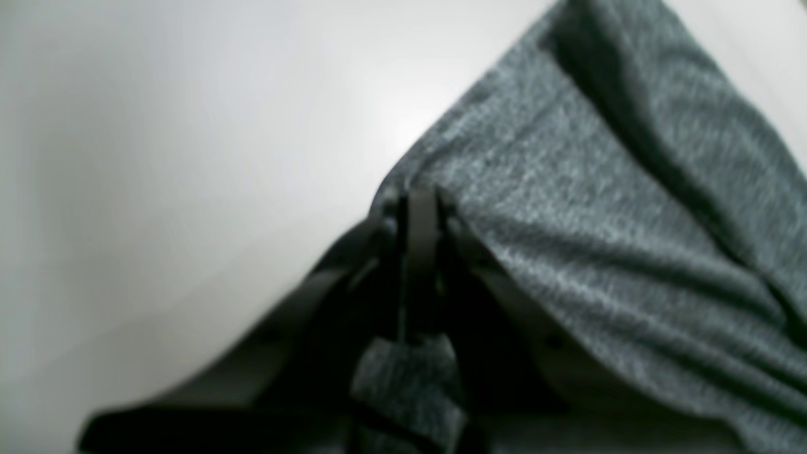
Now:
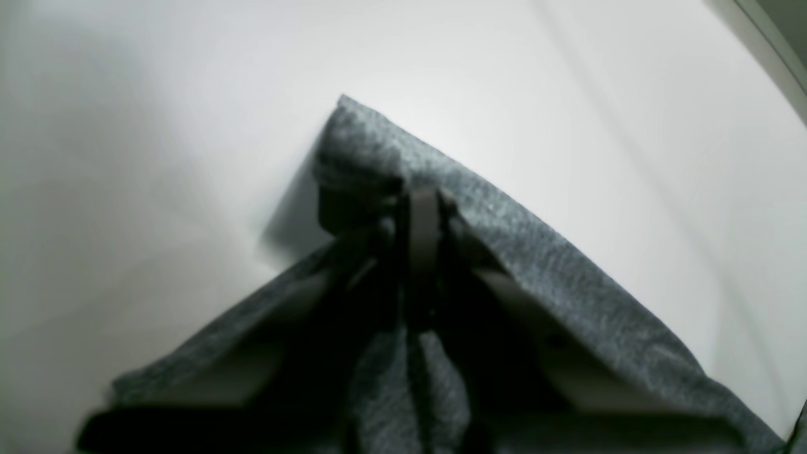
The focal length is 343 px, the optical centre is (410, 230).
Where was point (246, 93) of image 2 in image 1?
out of view
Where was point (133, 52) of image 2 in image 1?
out of view
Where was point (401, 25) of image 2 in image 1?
out of view
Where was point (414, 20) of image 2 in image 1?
out of view
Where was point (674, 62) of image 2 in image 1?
out of view
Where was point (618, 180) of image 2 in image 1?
[782, 32]
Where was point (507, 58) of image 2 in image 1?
out of view
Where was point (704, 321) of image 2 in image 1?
out of view
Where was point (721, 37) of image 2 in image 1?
out of view
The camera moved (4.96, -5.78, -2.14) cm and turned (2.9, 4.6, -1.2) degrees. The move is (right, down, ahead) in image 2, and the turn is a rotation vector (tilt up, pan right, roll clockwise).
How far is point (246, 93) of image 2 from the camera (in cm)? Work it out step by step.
In image 1: out of view, so can't triangulate
Depth: about 15.0 cm
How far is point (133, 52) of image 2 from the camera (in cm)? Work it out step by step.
In image 1: out of view, so can't triangulate
Depth: about 14.0 cm
